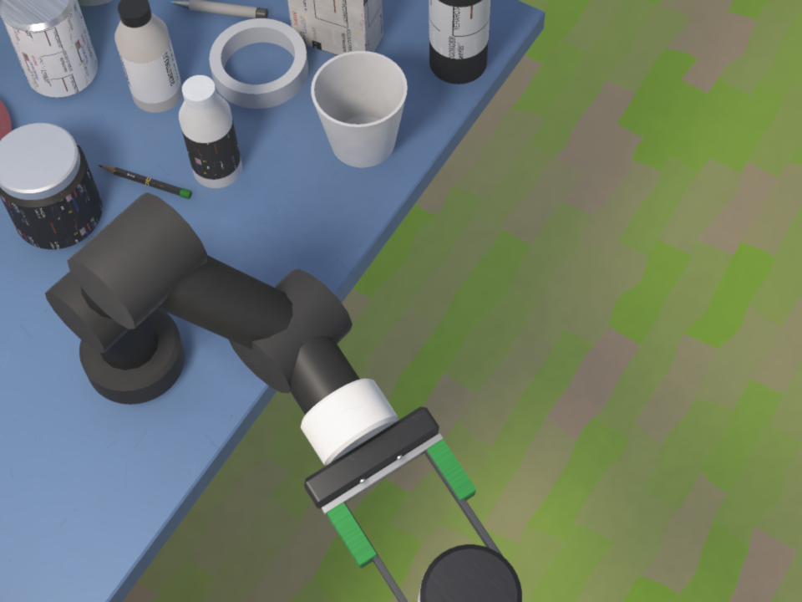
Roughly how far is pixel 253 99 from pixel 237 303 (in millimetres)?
396

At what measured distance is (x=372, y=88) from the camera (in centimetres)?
132.5

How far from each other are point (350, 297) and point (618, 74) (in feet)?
2.019

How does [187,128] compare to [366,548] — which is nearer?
[366,548]

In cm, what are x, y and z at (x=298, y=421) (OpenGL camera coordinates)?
(-14.9, -17.6, -195.5)

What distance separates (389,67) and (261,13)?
0.201 metres

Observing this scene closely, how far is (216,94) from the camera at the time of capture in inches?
48.63

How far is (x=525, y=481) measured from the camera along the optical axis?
6.239 ft

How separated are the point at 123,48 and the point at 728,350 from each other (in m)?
1.081

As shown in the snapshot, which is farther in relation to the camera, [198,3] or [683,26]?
[683,26]

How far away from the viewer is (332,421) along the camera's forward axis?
1.028 meters

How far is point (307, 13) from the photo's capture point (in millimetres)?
1361

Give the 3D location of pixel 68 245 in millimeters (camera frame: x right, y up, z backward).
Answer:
(-317, 53, -1280)

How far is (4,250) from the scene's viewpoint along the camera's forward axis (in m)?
1.289

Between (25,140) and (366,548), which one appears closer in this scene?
(366,548)

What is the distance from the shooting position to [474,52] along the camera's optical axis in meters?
1.341

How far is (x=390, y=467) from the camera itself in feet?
3.424

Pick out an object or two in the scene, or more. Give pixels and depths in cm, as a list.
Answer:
- jar [48,186]: 120.6 cm
- bottle [147,57]: 129.5 cm
